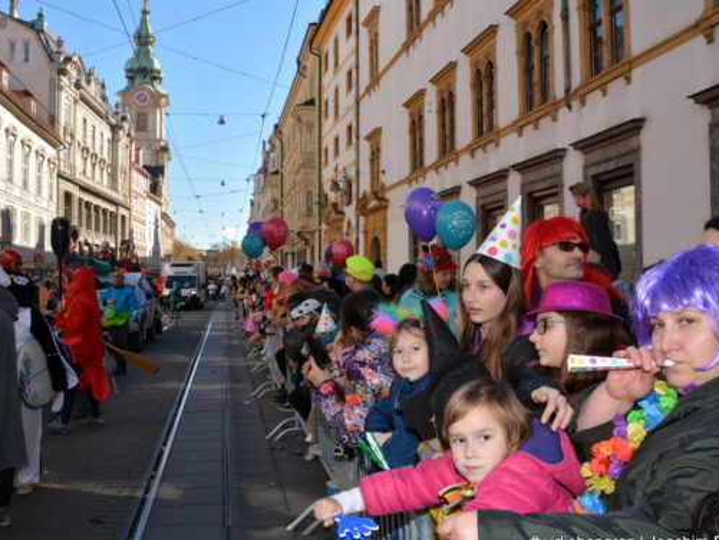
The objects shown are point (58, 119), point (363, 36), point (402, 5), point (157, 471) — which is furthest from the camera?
point (58, 119)

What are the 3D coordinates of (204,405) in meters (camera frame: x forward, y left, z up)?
(9.89, 2.21, -1.94)

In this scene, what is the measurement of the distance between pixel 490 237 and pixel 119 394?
865 centimetres

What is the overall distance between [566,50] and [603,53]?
1048mm

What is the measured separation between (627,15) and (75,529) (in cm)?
1059

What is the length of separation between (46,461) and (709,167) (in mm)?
8652

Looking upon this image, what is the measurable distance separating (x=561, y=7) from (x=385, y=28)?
13.3 meters

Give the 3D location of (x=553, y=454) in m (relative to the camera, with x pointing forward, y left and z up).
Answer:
(2.21, -0.61, -0.58)

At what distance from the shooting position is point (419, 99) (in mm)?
21495

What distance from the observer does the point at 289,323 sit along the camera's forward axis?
961 centimetres

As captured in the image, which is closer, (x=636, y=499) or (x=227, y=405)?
(x=636, y=499)

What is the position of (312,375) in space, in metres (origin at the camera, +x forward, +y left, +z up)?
(5.33, 0.36, -0.81)

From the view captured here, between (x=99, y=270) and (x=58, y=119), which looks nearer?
(x=99, y=270)

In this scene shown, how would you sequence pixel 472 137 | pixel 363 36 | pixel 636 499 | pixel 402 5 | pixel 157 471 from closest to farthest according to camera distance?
pixel 636 499 → pixel 157 471 → pixel 472 137 → pixel 402 5 → pixel 363 36

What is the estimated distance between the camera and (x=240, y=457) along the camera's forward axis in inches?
279

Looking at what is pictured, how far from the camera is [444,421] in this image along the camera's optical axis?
2431mm

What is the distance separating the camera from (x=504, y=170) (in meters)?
15.4

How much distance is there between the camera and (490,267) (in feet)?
12.1

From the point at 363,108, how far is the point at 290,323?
20.9m

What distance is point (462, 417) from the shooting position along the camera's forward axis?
7.62ft

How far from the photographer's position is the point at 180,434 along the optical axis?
7983 millimetres

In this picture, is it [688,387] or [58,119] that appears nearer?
[688,387]

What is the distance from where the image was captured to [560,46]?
13.1 metres
